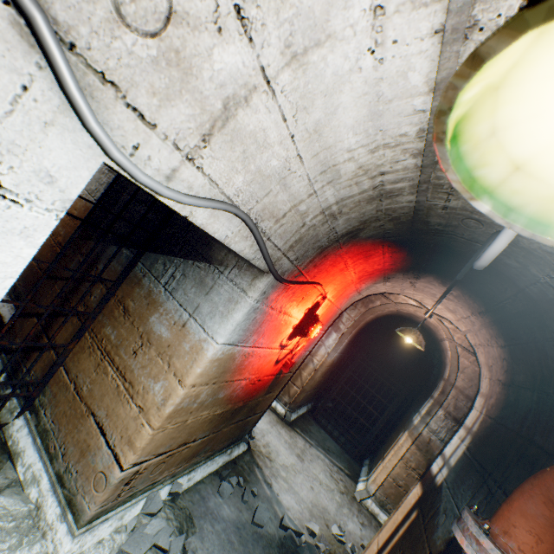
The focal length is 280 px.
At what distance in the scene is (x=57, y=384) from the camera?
208cm

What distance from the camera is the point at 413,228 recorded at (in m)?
1.85

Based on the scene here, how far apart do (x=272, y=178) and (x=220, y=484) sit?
3.20 m

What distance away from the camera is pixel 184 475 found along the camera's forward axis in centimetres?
258

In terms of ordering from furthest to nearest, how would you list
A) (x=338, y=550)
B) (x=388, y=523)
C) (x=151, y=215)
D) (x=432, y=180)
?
(x=338, y=550) > (x=388, y=523) > (x=151, y=215) > (x=432, y=180)

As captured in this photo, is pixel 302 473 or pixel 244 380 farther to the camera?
pixel 302 473

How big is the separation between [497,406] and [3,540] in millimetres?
3528

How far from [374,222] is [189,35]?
4.75ft

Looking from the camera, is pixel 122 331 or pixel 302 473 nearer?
pixel 122 331

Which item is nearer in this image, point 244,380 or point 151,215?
point 151,215

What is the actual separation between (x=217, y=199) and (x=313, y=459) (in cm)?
510

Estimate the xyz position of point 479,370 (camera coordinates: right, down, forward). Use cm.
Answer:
(226, 105, 309)

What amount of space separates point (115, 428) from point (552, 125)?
2.36 meters

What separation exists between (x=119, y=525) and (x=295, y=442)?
3384mm

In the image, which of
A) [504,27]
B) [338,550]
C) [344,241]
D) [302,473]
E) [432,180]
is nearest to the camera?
[504,27]

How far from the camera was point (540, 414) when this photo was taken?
68.4 inches

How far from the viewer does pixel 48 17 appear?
0.49m

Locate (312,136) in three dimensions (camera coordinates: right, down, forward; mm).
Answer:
(131, -525, 1033)

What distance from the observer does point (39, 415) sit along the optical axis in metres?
2.07

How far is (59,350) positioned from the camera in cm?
218

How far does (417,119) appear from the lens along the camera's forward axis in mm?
1021

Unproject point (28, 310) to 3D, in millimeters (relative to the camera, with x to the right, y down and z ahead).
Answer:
(-2193, 295, 2449)

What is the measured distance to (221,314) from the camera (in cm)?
172
